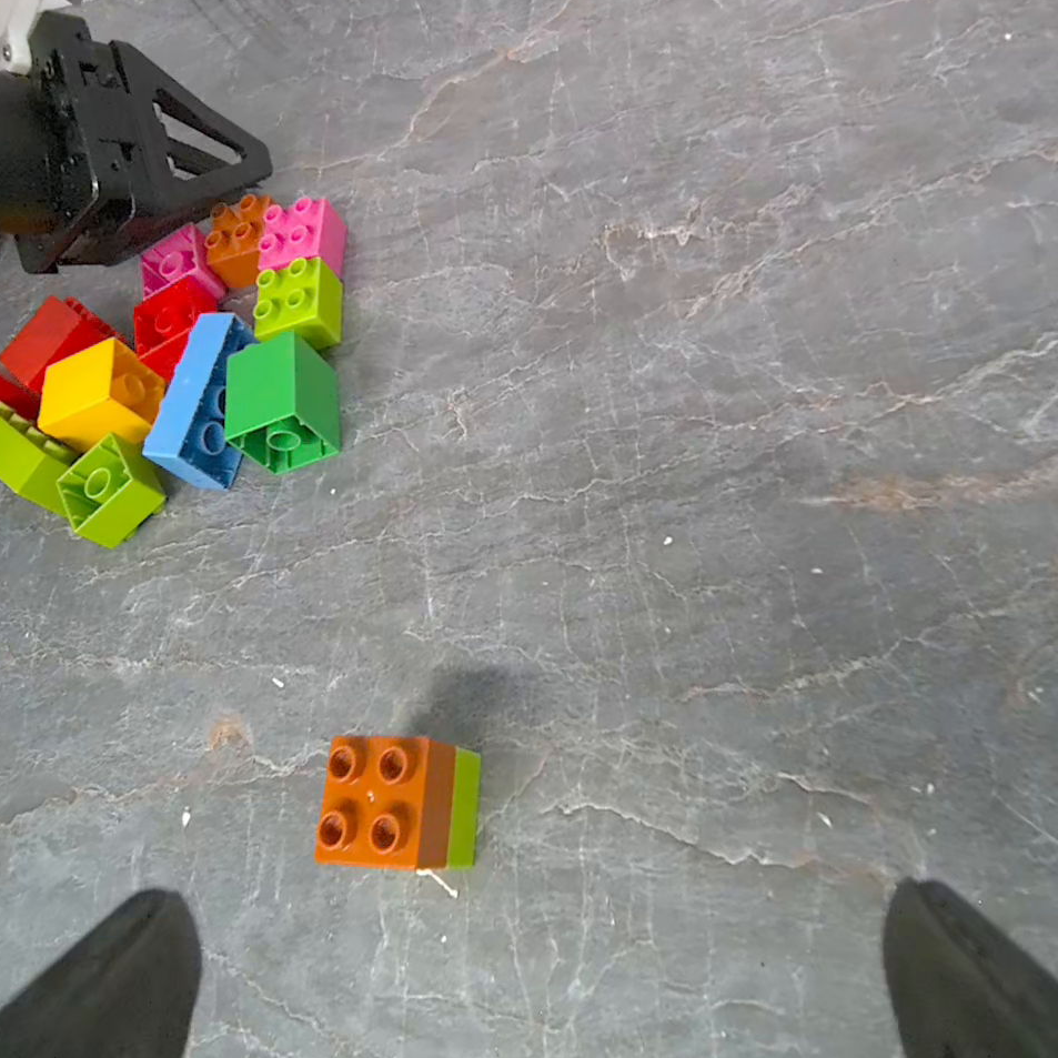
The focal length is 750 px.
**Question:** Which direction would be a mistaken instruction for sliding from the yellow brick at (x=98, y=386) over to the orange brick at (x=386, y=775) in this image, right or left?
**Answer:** Left.

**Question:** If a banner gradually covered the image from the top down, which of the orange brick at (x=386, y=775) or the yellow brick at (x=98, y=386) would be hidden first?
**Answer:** The yellow brick.

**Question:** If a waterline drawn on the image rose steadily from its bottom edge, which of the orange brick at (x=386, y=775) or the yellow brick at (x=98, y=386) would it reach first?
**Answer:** The orange brick.

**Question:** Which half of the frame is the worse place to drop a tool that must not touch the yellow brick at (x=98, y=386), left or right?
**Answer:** Left.

